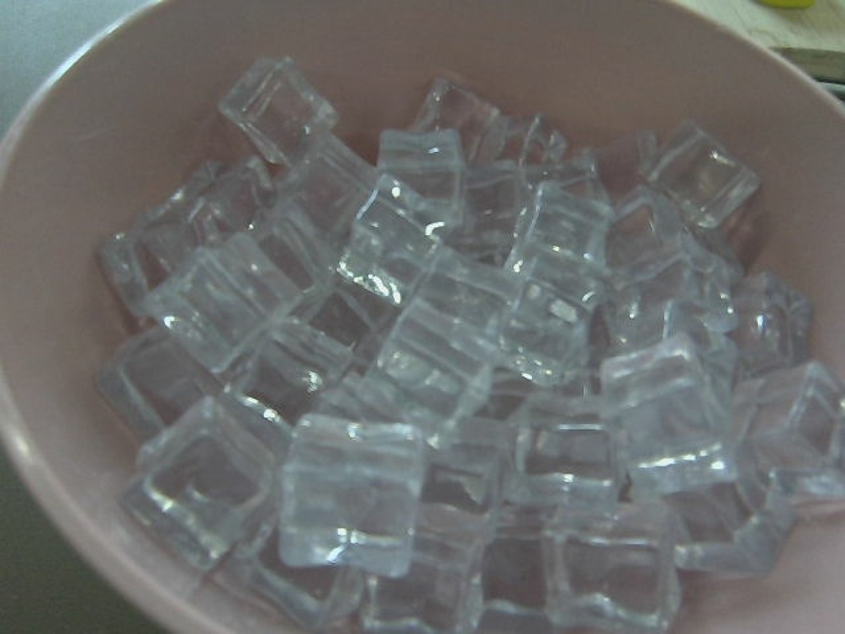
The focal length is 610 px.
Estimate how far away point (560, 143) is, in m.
0.202
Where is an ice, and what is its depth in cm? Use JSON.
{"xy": [271, 102], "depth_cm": 17.9}
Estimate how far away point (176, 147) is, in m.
0.167
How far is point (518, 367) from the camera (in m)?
0.151
